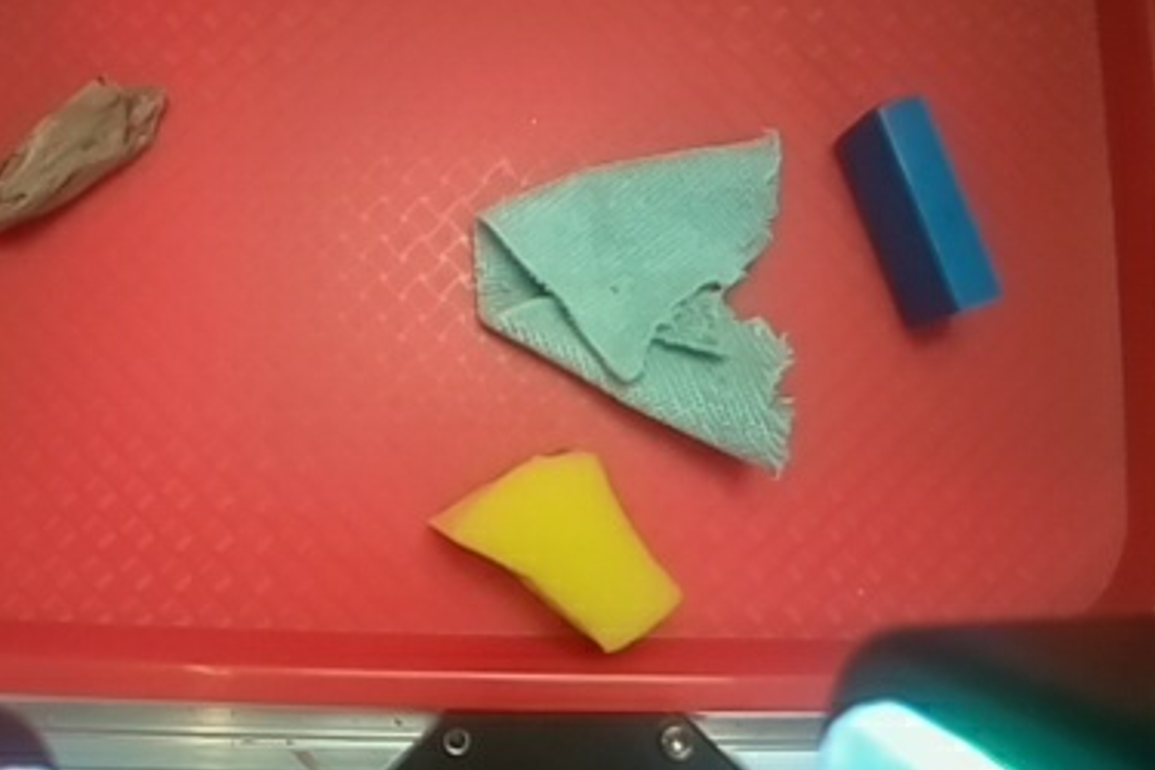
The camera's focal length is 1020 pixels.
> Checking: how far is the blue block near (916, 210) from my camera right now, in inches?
The camera is 10.7 in from the blue block near (916, 210).
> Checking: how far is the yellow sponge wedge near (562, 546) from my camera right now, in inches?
The camera is 10.1 in from the yellow sponge wedge near (562, 546).
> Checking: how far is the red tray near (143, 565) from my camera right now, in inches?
The camera is 11.2 in from the red tray near (143, 565).
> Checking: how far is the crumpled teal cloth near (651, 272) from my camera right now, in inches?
The camera is 11.0 in from the crumpled teal cloth near (651, 272).
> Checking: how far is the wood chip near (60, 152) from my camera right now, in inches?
The camera is 10.9 in from the wood chip near (60, 152).
